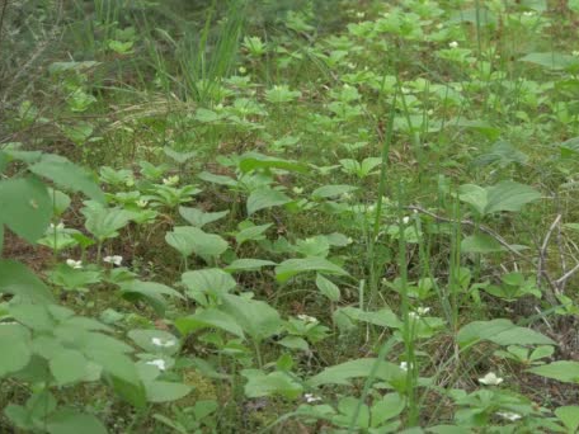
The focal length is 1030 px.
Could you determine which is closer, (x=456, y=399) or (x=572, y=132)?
(x=456, y=399)

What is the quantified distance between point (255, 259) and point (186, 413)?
675mm

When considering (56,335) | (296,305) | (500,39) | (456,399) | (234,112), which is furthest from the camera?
(500,39)

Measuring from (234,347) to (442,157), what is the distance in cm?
157

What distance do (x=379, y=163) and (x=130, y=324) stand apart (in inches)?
44.4

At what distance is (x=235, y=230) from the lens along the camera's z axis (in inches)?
122

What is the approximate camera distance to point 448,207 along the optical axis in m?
3.00

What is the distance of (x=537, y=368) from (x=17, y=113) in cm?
214

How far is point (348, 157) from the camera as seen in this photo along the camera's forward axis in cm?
365

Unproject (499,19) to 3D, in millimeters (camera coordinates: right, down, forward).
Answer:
(1010, -949, 4943)

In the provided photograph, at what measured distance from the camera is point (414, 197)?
131 inches

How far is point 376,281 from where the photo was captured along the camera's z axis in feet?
9.05

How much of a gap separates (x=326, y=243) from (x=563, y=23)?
2.83 meters

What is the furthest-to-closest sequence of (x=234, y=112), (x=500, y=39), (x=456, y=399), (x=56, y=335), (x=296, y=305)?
(x=500, y=39) > (x=234, y=112) > (x=296, y=305) > (x=456, y=399) > (x=56, y=335)

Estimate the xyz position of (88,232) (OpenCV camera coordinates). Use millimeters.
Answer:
(-594, 47, 3020)

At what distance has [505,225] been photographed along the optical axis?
10.7 feet

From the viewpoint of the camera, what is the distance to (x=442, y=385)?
7.97 ft

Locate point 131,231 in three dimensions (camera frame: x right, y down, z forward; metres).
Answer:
(-0.47, 0.04, 3.05)

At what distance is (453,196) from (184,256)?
38.8 inches

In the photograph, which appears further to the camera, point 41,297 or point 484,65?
point 484,65

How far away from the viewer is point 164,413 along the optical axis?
2.11 meters

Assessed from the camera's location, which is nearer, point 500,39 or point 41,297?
point 41,297

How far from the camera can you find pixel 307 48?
437 centimetres
